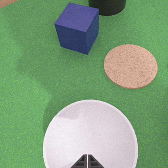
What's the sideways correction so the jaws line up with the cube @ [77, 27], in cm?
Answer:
left 1.5 cm
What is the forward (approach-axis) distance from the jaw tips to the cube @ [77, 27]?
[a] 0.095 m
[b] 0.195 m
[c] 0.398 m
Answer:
a
